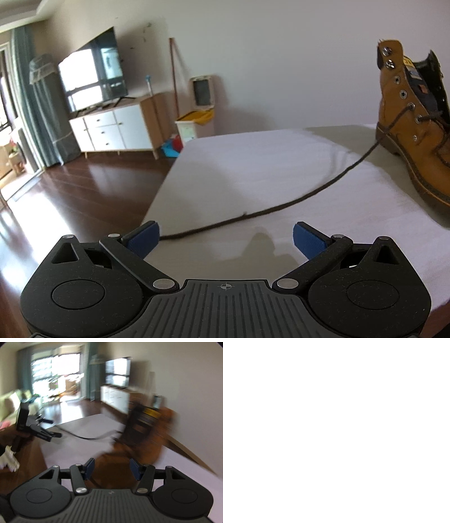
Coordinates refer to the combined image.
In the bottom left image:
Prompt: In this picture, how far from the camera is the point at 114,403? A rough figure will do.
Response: approximately 2.5 meters

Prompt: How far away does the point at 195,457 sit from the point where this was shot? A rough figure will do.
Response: approximately 1.2 meters

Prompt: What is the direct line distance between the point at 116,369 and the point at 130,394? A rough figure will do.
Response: approximately 1.1 meters

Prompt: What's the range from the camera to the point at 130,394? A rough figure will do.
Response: approximately 1.9 meters

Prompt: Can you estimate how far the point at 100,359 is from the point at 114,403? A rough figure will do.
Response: approximately 1.7 meters

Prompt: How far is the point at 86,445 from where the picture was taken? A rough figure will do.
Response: approximately 0.4 meters

